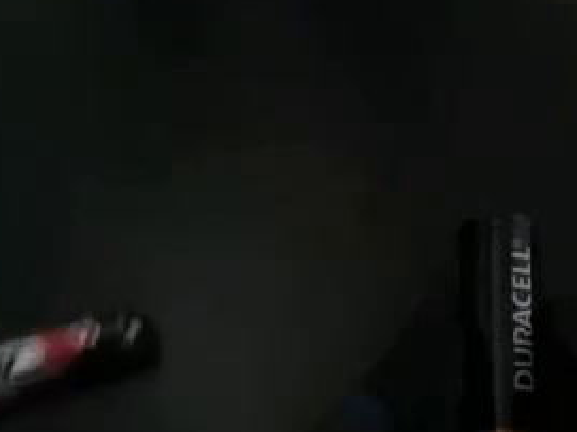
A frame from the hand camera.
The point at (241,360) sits one hundred thirty millimetres from the camera.
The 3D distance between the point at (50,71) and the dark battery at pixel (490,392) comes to one hundred nineteen millimetres.
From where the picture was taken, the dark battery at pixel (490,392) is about eighty-nine millimetres away.
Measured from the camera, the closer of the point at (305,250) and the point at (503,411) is the point at (503,411).
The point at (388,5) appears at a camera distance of one hundred fifty-six millimetres.
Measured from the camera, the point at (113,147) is one hundred fifty-one millimetres away.
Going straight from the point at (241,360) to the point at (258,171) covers thirty-eight millimetres.
